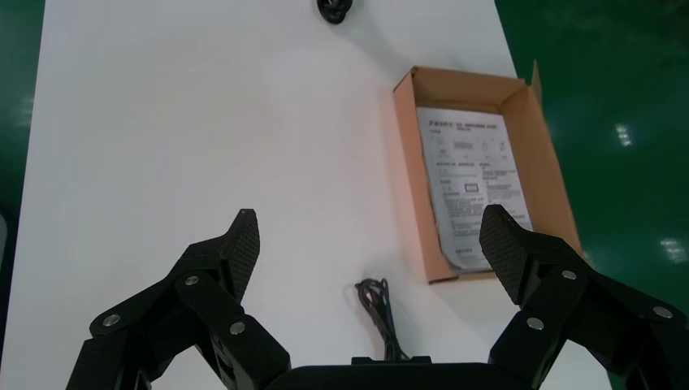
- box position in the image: (407, 162)
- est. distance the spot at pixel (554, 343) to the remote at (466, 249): Remote not visible.
